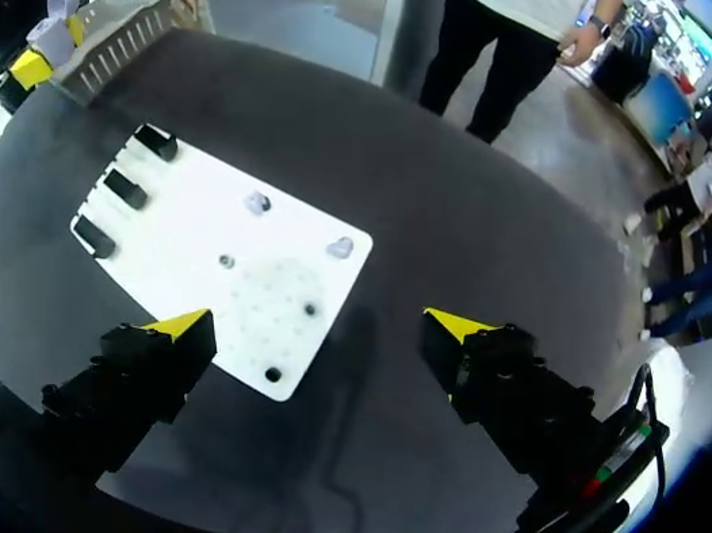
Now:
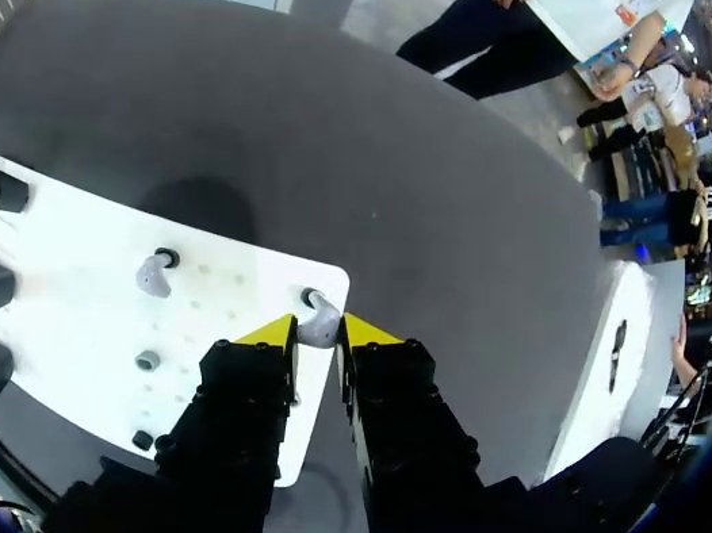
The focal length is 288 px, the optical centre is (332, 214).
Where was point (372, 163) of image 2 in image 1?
[404, 180]
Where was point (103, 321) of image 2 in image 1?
[207, 231]
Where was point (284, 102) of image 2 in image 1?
[355, 136]
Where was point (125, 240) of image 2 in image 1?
[241, 189]
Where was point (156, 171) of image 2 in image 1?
[270, 158]
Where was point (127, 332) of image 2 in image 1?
[221, 240]
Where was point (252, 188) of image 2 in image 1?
[325, 179]
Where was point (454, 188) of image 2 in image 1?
[462, 207]
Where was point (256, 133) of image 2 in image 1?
[334, 150]
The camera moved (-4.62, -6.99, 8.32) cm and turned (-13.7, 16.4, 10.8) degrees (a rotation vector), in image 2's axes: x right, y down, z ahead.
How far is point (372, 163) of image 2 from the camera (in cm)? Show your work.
Same point in image 1: (404, 180)
Lens distortion: small
With the camera's turn undone = (404, 180) rotated by (13.7, -16.4, -10.8) degrees = (307, 103)
Shift in x = 307 - 372 = -65 px
Pixels from centre = 307 - 332 = -25 px
Depth = (focal length * move right - pixels from centre * move ahead) / shift = (288 * (-4.62) - (-25) * 8.32) / (-65) = (-1330.56 - (-208)) / (-65) = -1122.56 / (-65) = 17.3 cm
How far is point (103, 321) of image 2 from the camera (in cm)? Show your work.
Same point in image 1: (207, 231)
Lens distortion: too large to triangulate
Depth ≈ 11.3 cm
